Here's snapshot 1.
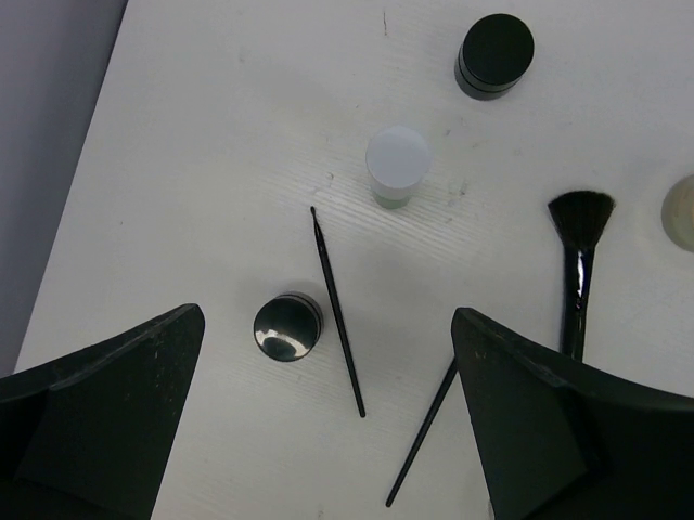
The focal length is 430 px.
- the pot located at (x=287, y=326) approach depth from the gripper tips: 7.1 cm
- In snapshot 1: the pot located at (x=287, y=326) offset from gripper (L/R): Left 3.2 cm
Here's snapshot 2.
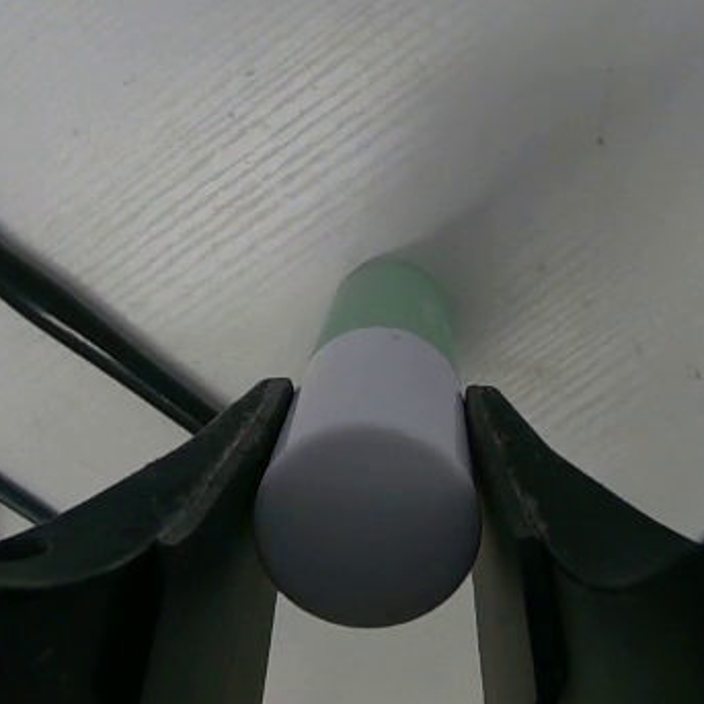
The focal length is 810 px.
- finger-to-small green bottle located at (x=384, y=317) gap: 1.6 cm
